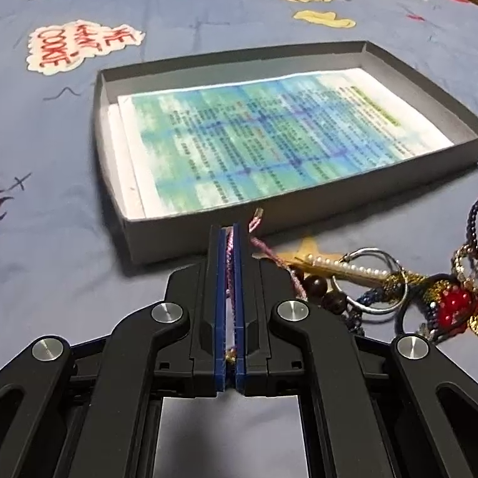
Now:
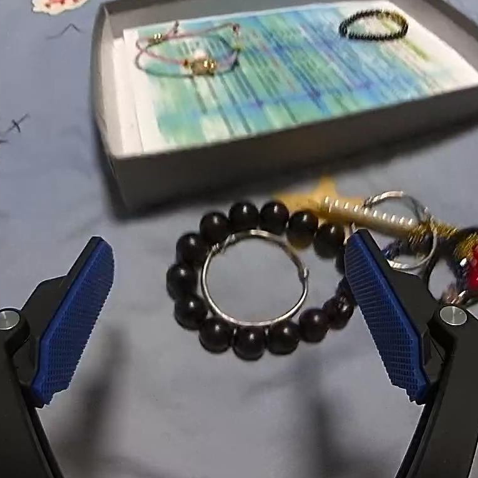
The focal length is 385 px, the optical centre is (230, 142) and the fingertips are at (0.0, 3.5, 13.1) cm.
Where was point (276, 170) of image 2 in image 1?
[264, 232]
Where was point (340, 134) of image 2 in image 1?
[321, 199]
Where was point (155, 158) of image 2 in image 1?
[161, 222]
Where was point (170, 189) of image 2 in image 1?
[171, 248]
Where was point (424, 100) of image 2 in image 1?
[395, 166]
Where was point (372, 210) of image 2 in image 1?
[350, 264]
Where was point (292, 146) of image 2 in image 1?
[279, 211]
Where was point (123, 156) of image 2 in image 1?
[134, 220]
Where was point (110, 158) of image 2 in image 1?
[122, 220]
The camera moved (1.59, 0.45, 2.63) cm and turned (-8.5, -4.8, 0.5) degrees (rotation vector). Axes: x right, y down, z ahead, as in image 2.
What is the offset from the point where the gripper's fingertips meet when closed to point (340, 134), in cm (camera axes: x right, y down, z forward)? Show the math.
Same point in image 1: (321, 199)
Lens distortion: small
Without the rotation = (321, 199) rotated by (8.5, 4.8, -0.5) degrees = (355, 141)
Disparity in x = 355 - 340 = 15 px
Pixels from centre = 355 - 230 = 125 px
Depth = (focal length * move right - pixels from centre * move ahead) / disparity = (385 * 1.59 - 125 * 2.63) / 15 = (612.15 - 328.75) / 15 = 283.4 / 15 = 18.9 cm
Right of the camera = (x - centre x) * depth / focal length = (340 - 230) * 18.9 / 385 = 5.4 cm
Down from the camera = (y - centre y) * depth / focal length = (134 - 142) * 18.9 / 385 = -0.4 cm
From the fingertips = (right, down, depth) - fingertips = (5.4, -0.4, 18.9) - (0.0, 3.5, 13.1) = (5.4, -3.9, 5.8) cm
Between the fingers? no
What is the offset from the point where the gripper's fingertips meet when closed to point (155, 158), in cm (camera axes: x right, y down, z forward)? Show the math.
Same point in image 1: (161, 222)
Lens distortion: small
Without the rotation = (161, 222) rotated by (8.5, 4.8, -0.5) degrees = (195, 164)
Disparity in x = 195 - 155 = 40 px
Pixels from centre = 195 - 230 = -35 px
Depth = (focal length * move right - pixels from centre * move ahead) / disparity = (385 * 1.59 - (-35) * 2.63) / 40 = (612.15 - (-92.05)) / 40 = 704.2 / 40 = 17.6 cm
Right of the camera = (x - centre x) * depth / focal length = (155 - 230) * 17.6 / 385 = -3.4 cm
Down from the camera = (y - centre y) * depth / focal length = (158 - 142) * 17.6 / 385 = 0.7 cm
From the fingertips = (right, down, depth) - fingertips = (-3.4, 0.7, 17.6) - (0.0, 3.5, 13.1) = (-3.4, -2.8, 4.5) cm
Between the fingers? no
